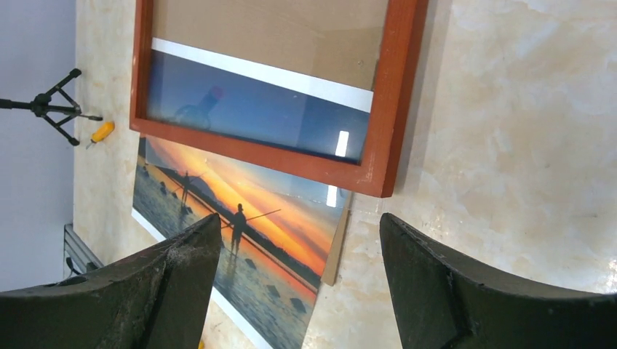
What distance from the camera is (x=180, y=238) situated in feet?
0.351

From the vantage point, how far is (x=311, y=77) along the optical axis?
28.6 cm

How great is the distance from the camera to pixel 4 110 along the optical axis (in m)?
0.690

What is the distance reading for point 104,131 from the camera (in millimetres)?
605

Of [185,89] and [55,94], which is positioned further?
[55,94]

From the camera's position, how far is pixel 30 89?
71.3 centimetres

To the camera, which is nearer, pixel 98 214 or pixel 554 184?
pixel 554 184

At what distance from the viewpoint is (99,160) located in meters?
0.654

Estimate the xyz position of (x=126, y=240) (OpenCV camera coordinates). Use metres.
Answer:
(-0.340, 0.119, 0.583)

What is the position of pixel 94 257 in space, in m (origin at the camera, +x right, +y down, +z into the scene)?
(-0.487, 0.184, 0.708)

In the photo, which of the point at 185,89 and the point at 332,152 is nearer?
the point at 332,152

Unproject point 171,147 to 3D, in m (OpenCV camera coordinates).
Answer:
(-0.199, -0.043, 0.454)

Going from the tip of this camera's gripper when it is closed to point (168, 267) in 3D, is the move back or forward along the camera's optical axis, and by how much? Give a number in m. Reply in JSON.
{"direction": "back", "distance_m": 0.059}

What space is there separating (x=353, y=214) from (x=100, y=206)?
2.049 feet

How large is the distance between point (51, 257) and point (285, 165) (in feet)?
2.947

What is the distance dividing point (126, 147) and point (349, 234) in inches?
18.72

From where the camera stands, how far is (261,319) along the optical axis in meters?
0.351

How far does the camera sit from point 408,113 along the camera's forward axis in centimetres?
23.4

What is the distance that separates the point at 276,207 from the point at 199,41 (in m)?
0.239

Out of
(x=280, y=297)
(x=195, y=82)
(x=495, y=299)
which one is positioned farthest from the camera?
(x=195, y=82)

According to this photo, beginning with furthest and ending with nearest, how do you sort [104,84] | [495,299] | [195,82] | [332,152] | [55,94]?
[55,94]
[104,84]
[195,82]
[332,152]
[495,299]

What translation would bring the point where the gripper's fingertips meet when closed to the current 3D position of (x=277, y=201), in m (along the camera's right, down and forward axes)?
(-0.028, 0.005, 0.174)

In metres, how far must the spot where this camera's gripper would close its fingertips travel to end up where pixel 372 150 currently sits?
0.103

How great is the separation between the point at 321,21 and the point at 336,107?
3.09 inches

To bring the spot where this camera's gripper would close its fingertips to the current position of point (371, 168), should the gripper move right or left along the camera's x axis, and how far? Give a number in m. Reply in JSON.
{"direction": "right", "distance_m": 0.050}

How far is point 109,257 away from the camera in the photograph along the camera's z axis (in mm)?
646

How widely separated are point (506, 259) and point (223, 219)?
0.971 feet
